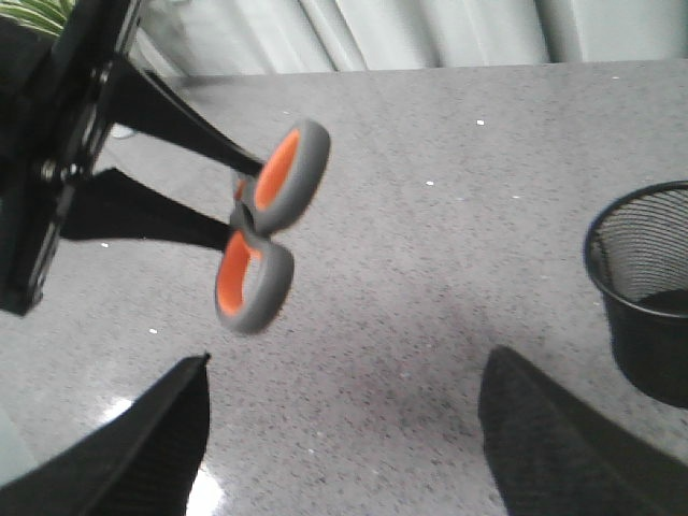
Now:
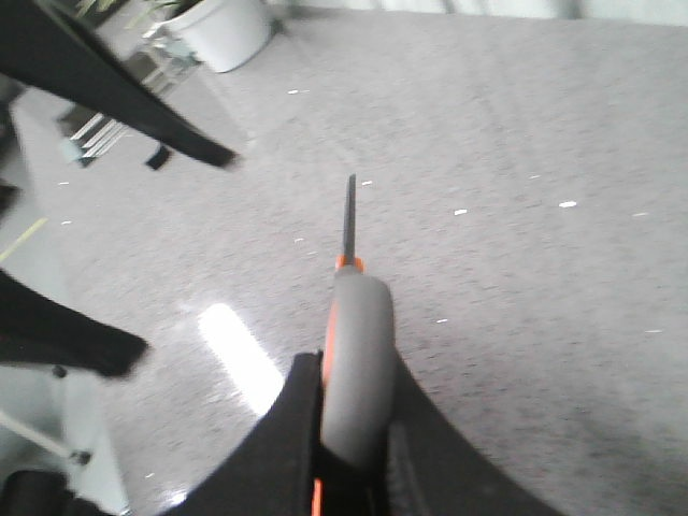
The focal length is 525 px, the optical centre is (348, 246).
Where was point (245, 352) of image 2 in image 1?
hidden
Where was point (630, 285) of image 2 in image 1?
[517, 248]
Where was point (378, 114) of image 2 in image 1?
hidden
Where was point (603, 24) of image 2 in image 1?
[462, 68]
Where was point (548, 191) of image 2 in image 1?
[442, 192]
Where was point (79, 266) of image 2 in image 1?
out of view
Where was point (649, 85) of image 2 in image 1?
[505, 107]
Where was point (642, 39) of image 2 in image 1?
[493, 76]
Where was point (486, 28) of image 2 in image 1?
[369, 80]
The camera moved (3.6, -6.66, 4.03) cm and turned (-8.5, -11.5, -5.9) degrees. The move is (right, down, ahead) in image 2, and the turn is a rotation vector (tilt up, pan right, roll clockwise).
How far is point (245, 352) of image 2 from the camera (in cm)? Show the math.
Match in image 1: hidden, so can't triangulate
Depth ~ 49.0 cm
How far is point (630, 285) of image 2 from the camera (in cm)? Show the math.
Match in image 1: (517, 248)
Lens distortion: small
With the camera's turn undone = (517, 248) rotated by (8.5, 11.5, 5.9) degrees = (648, 191)
Parallax in y = 191 - 285 = -94 px
Pixels from centre = 191 - 246 = -55 px
Depth = (focal length * move down - pixels from centre * move ahead) / parallax = (525 * (-6.66) - (-55) * 4.03) / (-94) = (-3496.5 - (-221.65)) / (-94) = -3274.85 / (-94) = 34.8 cm
